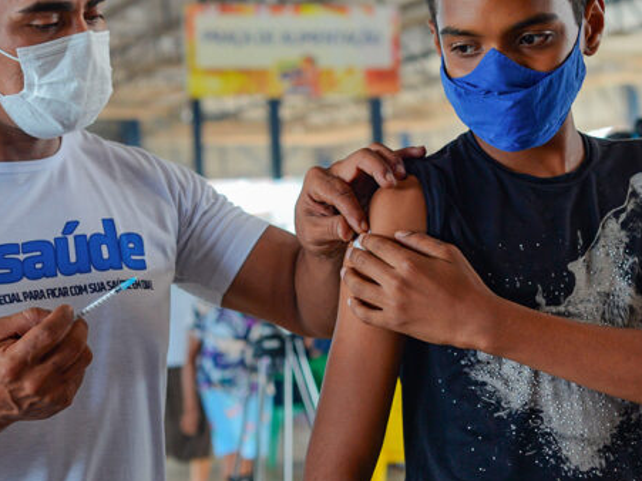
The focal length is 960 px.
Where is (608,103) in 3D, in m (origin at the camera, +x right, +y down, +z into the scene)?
(6.13, -2.95, 20.90)

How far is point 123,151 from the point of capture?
1590 millimetres

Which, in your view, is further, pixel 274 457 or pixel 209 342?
pixel 274 457

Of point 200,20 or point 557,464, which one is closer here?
point 557,464

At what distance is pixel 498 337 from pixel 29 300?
671mm

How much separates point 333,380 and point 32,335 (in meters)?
0.35

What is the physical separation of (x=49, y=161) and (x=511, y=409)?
0.77 meters

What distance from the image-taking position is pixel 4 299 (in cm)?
132

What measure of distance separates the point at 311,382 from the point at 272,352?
269 millimetres

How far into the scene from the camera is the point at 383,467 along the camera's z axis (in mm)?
3464

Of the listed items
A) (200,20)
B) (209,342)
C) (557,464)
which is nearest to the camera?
(557,464)

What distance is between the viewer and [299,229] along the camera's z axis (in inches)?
54.2

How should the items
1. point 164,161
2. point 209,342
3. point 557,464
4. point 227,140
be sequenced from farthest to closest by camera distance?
point 227,140
point 209,342
point 164,161
point 557,464

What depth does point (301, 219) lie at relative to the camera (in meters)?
1.37

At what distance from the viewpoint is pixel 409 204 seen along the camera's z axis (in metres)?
1.15

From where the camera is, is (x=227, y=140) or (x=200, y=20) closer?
(x=200, y=20)

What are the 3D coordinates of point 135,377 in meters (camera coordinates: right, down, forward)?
(-0.27, 0.20, 1.42)

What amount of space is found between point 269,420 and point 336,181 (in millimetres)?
4113

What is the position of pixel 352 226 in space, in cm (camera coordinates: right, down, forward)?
(4, -2, 122)

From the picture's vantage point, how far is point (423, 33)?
53.5 ft

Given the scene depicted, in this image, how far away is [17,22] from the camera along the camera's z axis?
139 cm

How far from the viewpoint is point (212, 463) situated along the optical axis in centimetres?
703

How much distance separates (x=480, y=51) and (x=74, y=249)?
647mm
